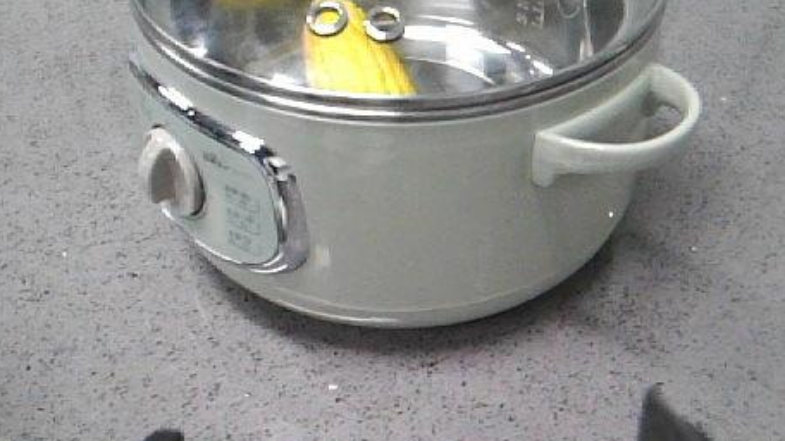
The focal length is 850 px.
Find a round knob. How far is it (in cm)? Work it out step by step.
Location: (166, 167)
Edges: (148, 134), (189, 215)
Span in pixels = √((189 - 148)² + (215 - 134)²) = 91 px
Physical span ≈ 3.7 cm
Depth = focal length × physical span / span in pixels = 850 × 3.7 / 91 = 34.6 cm
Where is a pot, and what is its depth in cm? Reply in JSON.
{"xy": [372, 155], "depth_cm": 31.1}
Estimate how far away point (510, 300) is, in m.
0.38
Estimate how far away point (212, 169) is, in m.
0.34
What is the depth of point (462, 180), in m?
0.32
